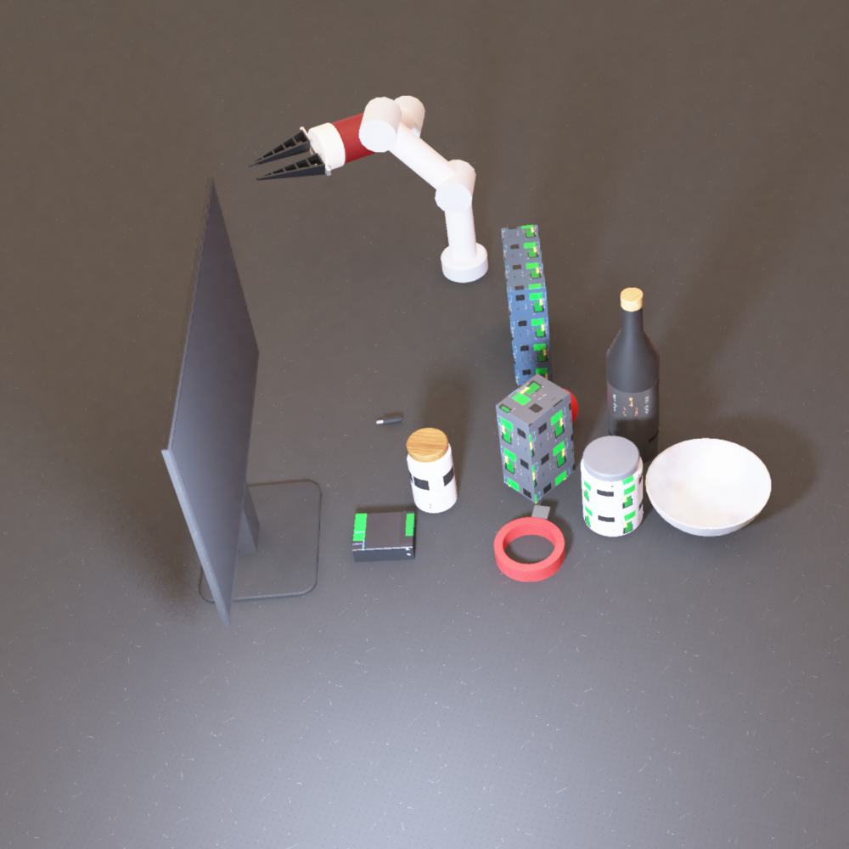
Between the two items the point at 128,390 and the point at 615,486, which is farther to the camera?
the point at 128,390

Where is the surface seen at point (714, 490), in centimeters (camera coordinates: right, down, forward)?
(42.5, 9.6, 204.3)

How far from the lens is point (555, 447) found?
2.035 meters

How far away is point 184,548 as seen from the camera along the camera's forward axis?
2089mm

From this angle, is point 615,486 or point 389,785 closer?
point 389,785

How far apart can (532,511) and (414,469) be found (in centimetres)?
18.9

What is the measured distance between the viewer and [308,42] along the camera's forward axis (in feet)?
10.257

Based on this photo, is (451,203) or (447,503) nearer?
(447,503)

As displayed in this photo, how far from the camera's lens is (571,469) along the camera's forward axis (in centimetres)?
209.7

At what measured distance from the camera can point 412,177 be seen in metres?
2.706

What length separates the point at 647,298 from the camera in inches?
93.37

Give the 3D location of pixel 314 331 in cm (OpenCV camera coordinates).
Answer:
(-19.0, -16.1, 241.1)

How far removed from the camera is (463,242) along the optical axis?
241.3 centimetres

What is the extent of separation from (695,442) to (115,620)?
2.890 feet

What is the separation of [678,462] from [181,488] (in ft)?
2.597

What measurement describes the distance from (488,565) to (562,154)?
1029 millimetres

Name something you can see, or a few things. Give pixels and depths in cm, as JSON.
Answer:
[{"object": "box", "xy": [526, 302], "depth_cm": 213.4}]

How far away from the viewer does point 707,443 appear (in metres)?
2.044
